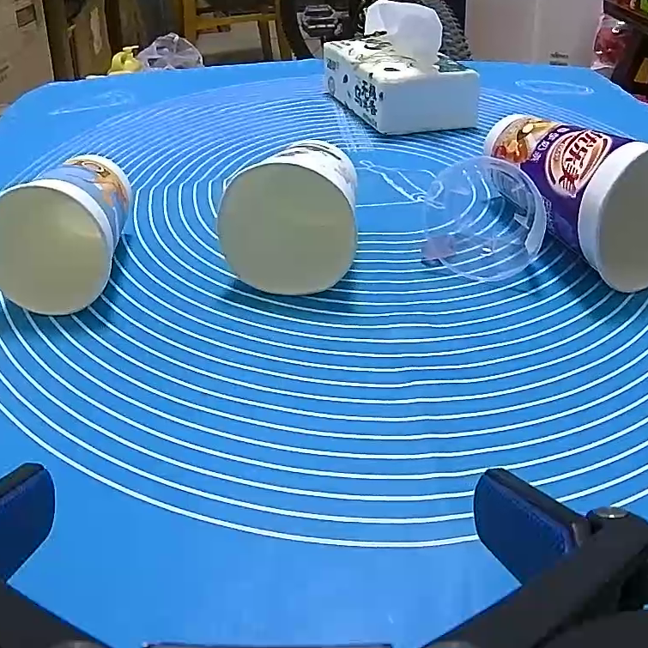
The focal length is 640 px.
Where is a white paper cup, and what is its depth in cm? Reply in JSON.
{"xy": [288, 213], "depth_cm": 29.7}
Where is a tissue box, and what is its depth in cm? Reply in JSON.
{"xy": [393, 93], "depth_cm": 46.7}
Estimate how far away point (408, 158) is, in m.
0.453
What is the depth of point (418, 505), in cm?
21.3
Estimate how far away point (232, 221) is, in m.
0.305
